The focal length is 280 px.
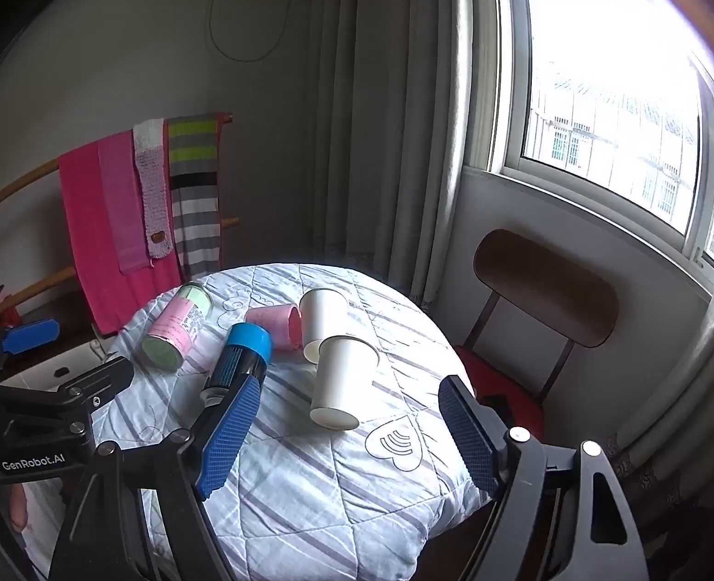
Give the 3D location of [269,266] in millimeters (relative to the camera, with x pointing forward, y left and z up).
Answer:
(575, 184, 51)

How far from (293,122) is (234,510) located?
5.172 feet

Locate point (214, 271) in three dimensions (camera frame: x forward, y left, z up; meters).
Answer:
(1.100, 0.608, 0.088)

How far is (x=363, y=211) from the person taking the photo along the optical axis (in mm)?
1127

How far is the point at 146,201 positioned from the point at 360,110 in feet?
2.905

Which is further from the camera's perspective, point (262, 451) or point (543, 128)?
point (543, 128)

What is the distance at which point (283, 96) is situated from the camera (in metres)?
1.187

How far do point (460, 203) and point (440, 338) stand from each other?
1.902ft

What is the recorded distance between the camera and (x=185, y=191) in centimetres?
89.7

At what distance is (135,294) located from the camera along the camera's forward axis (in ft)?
2.934

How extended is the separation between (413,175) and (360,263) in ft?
1.664

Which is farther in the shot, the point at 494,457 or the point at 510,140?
the point at 510,140

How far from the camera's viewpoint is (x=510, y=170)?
75.4cm

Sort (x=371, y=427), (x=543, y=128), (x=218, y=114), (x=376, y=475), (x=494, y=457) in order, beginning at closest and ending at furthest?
(x=494, y=457), (x=376, y=475), (x=371, y=427), (x=543, y=128), (x=218, y=114)

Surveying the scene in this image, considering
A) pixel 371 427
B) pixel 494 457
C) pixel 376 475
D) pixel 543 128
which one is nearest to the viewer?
pixel 494 457

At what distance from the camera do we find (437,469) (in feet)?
0.764

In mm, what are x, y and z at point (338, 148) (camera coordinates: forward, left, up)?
(1075, 73, 594)

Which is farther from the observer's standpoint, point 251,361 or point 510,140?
point 510,140

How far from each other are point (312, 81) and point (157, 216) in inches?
38.16

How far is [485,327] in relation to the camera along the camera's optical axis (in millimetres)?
827

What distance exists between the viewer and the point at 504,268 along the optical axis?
688 millimetres

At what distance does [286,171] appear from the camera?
1.399 meters

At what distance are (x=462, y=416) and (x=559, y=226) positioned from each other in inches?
29.34
